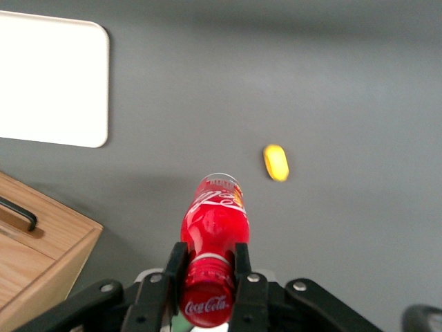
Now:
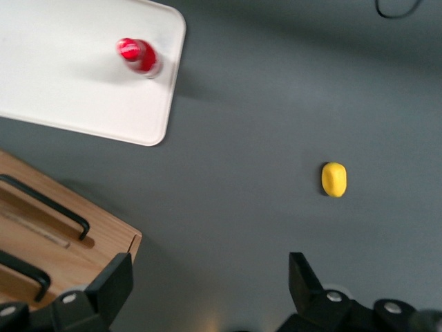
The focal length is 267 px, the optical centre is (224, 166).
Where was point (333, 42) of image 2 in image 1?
[253, 27]
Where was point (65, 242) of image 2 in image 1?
[14, 233]
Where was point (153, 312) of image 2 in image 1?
hidden
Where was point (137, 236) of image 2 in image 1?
[96, 229]
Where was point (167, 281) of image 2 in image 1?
[134, 270]
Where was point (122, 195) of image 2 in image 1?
[81, 193]
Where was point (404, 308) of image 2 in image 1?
on the gripper
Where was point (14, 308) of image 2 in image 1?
on the gripper
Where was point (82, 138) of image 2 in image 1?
[41, 146]
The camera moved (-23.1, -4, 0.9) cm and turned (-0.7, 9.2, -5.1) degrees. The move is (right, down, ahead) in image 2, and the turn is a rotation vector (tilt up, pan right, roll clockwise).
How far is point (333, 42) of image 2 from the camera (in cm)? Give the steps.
Same point in image 1: (253, 27)
Lens distortion: small
Corrected for the turn = (253, 27) rotated by (0.7, -9.2, 5.1) degrees = (222, 25)
Parallax in x = 222 - 333 = -111 px
Pixels from centre = 222 - 224 = -2 px
Depth = (focal length × move right - pixels from centre × move ahead) / parallax = (267 × (-23.1) - (-2) × 0.9) / (-111) = (-6167.7 - (-1.8)) / (-111) = -6165.9 / (-111) = 55.5 cm
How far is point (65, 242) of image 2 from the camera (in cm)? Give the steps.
Same point in image 1: (14, 233)
Lens distortion: small
Corrected for the turn = (14, 233) rotated by (0.7, -9.2, 5.1) degrees = (-72, 216)
Parallax in x = -72 - 65 = -137 px
Pixels from centre = -72 - 224 = -296 px
Depth = (focal length × move right - pixels from centre × move ahead) / parallax = (267 × (-23.1) - (-296) × 0.9) / (-137) = (-6167.7 - (-266.4)) / (-137) = -5901.3 / (-137) = 43.1 cm
